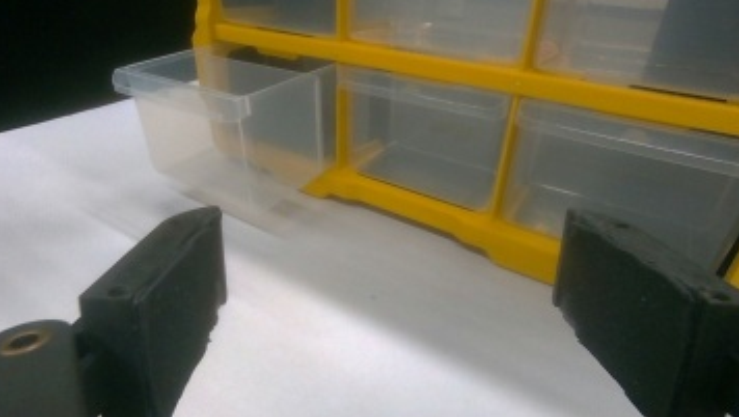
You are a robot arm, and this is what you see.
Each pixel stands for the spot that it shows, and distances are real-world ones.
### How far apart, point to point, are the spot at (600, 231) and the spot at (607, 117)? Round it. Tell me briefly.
Around 0.17 metres, point to point.

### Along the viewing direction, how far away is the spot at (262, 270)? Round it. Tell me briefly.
That's 0.28 metres.

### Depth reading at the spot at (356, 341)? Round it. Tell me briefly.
Approximately 0.24 metres.

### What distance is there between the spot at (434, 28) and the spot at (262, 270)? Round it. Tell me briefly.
Just about 0.18 metres.

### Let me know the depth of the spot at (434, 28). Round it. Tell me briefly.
Depth: 0.27 metres.

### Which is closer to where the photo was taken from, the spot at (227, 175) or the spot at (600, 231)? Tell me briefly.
Closer: the spot at (600, 231)

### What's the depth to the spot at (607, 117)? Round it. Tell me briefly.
Depth: 0.23 metres.

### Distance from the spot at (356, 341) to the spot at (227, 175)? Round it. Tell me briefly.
About 0.14 metres.

